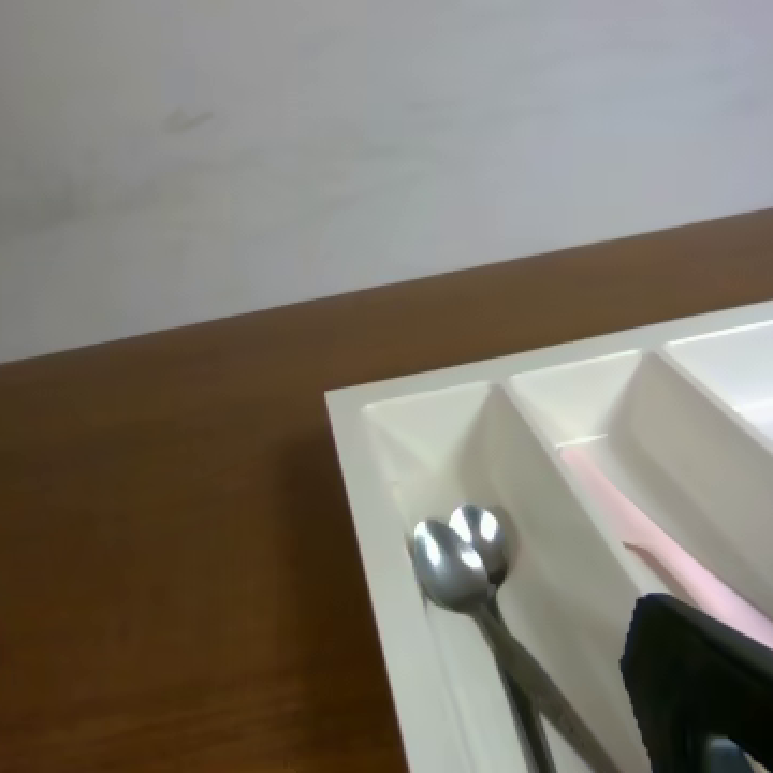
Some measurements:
I'm aiming for the spoon @ 449,565: left or right from here?
[a] left [b] right
=> [b] right
After a 30 centimetres push forward along its pointing axis, is the end effector still shy of the spoon @ 449,565?
[a] No [b] Yes
=> [a] No
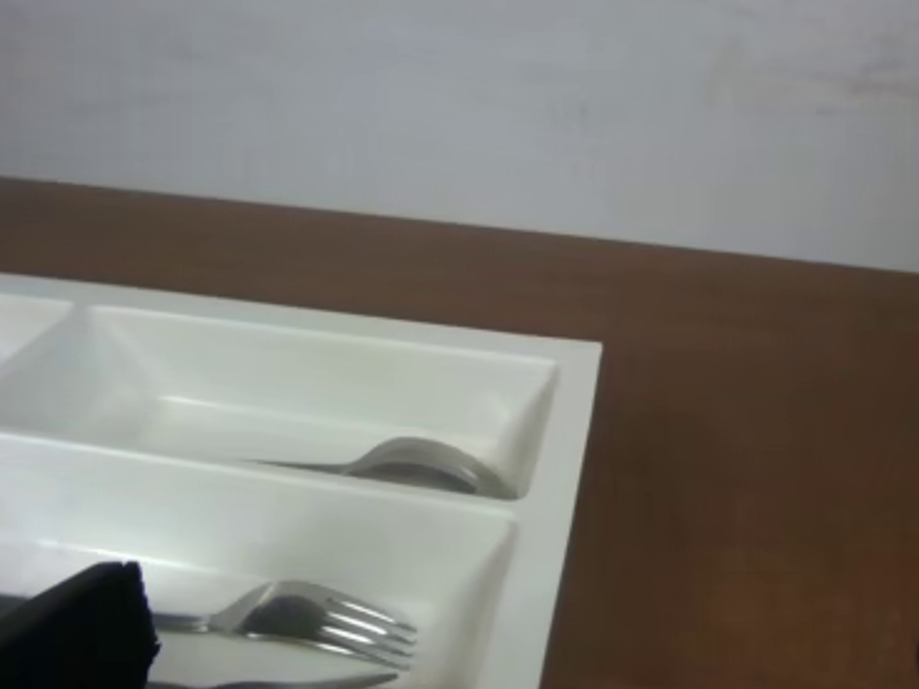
I'm aiming for the shiny metal spoon @ 413,460: left or right from here?
[a] left [b] right
=> [a] left
After a 11 centimetres push forward along its pointing axis, is the end effector still shy of the shiny metal spoon @ 413,460?
[a] No [b] Yes
=> [b] Yes
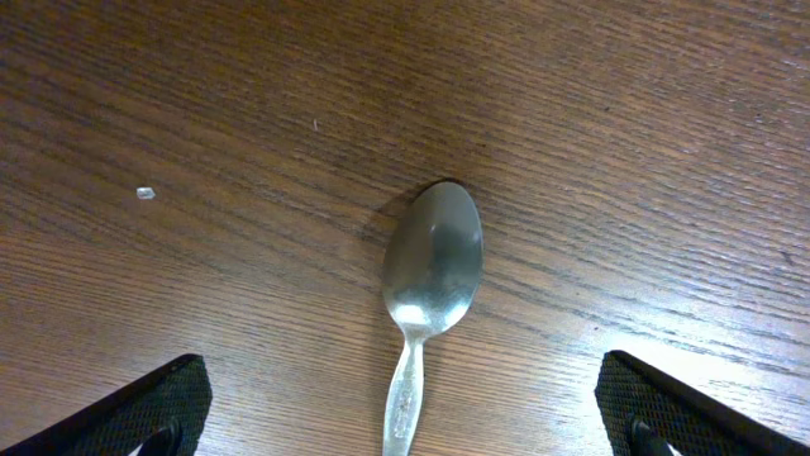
After a 1.3 centimetres push forward along its pointing axis, is the end effector still shy of the spoon @ 432,266?
[a] No [b] Yes
=> [b] Yes
